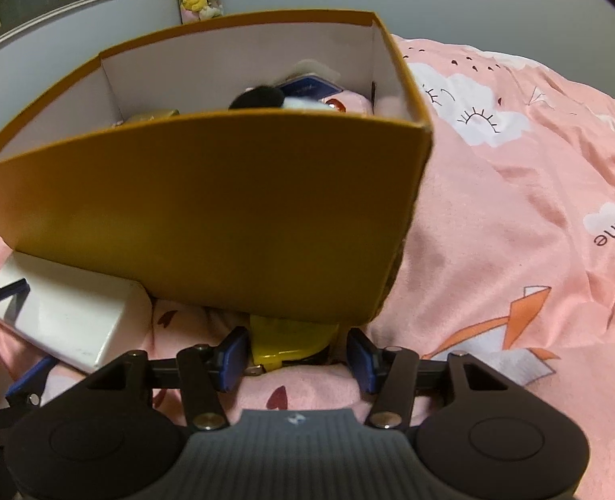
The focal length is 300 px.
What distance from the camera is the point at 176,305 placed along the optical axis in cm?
15.9

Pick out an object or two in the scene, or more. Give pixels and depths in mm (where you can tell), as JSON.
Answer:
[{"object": "orange box", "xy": [207, 217]}, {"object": "white box", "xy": [71, 317], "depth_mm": 125}, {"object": "rumpled pink bedspread", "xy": [504, 233]}, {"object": "black-and-white plush", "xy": [264, 99], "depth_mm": 138}, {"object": "yellow tape measure", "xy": [292, 337], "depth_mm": 134}, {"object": "gold box", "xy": [151, 115]}]

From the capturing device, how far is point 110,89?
0.790 ft

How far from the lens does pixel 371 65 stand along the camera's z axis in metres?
0.223

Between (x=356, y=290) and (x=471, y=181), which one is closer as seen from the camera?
(x=356, y=290)

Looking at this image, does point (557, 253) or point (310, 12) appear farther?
point (310, 12)

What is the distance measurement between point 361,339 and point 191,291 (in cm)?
8.6

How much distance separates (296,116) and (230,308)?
10.9 centimetres

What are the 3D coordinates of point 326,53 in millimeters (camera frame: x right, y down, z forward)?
(16, -174, 221)

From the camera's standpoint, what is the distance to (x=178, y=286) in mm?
141

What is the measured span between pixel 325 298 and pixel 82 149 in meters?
0.114

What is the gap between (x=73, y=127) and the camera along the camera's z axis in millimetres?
208

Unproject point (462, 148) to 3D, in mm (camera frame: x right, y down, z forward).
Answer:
(123, -83, 205)

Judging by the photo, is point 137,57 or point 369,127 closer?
point 369,127

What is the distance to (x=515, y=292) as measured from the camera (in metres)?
0.124

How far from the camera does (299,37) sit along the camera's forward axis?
8.36 inches

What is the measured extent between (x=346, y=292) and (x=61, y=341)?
151 millimetres

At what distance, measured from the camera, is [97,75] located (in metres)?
0.216
